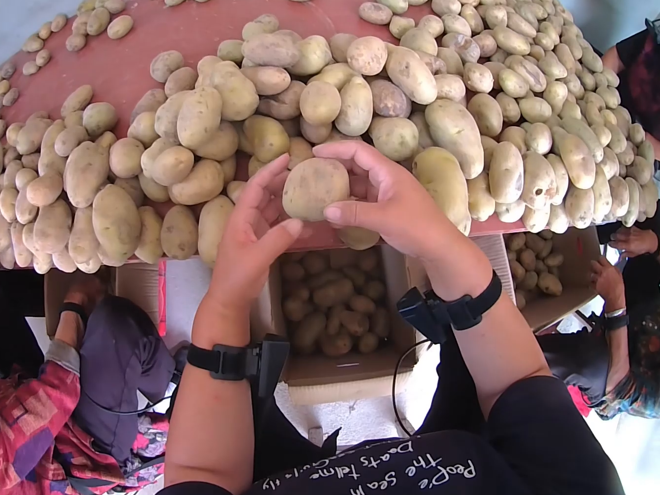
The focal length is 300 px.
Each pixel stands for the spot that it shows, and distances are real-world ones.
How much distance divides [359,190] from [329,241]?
0.11m

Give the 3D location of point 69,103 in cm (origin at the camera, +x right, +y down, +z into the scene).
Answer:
(-48.6, -27.8, 36.4)

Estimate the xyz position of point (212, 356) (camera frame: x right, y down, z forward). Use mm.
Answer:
(-111, 108, 265)

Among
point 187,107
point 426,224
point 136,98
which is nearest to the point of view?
point 426,224

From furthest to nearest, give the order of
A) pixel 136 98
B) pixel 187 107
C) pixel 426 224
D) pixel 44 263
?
pixel 136 98 > pixel 44 263 > pixel 187 107 > pixel 426 224

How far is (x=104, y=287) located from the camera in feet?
1.71

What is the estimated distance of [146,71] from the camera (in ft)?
1.39

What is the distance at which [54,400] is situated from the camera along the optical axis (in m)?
0.29

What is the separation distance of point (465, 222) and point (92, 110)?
60.3 cm

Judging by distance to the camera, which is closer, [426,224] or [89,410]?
[426,224]

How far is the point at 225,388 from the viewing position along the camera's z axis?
0.27 m

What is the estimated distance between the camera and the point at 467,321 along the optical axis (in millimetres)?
276

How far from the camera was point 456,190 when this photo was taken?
1.026 feet

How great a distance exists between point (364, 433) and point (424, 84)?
0.87 m

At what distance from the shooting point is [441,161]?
32.1cm

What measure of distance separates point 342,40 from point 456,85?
0.17 metres

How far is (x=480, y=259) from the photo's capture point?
0.848 ft

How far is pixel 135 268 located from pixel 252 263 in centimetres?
47.7

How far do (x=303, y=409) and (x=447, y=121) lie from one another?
0.77 meters

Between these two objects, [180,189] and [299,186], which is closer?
[299,186]

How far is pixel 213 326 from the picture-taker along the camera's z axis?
26.9 centimetres

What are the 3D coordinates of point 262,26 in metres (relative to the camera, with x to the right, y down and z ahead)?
(-0.103, -0.378, 0.406)
